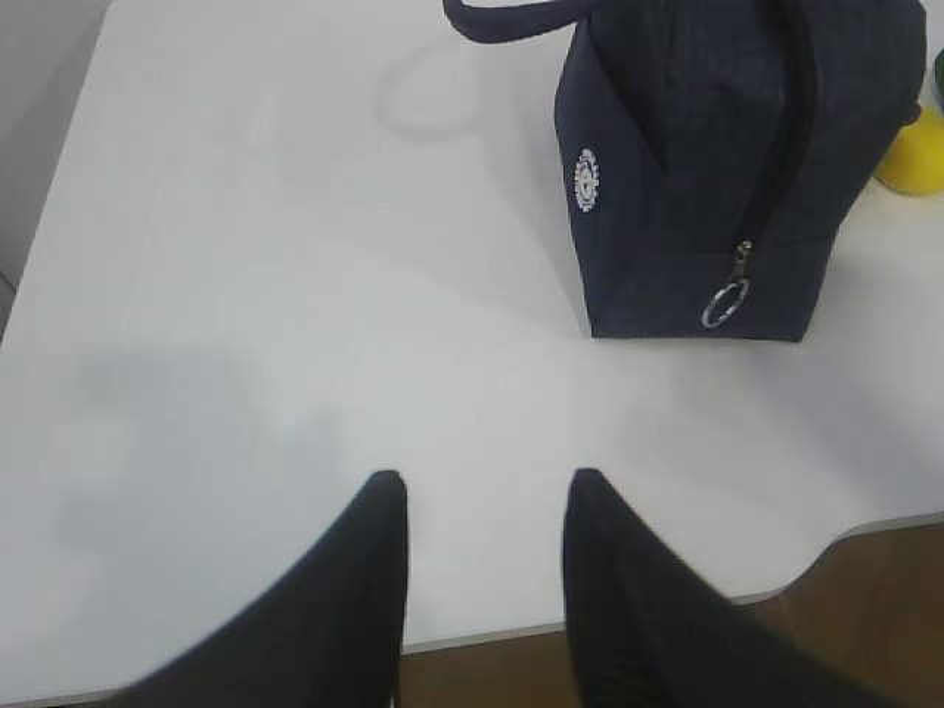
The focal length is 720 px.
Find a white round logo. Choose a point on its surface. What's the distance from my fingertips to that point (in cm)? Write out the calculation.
Where the fingertips would meet: at (488, 544), depth ≈ 12.0 cm
White round logo: at (587, 173), depth ≈ 44.8 cm
Ahead = object depth − fingertip depth = 44.8 − 12.0 = 32.8 cm
Right of the fingertips ≈ 6.9 cm
Down from the fingertips ≈ -13.2 cm
Straight-line distance = √(ahead² + right² + down²) = √(32.8² + 6.9² + (-13.2)²) = 36.0 cm
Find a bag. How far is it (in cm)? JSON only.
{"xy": [726, 126], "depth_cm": 34.0}
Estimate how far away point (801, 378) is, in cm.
43.4
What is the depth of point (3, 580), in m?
0.390
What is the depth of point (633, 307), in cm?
42.7
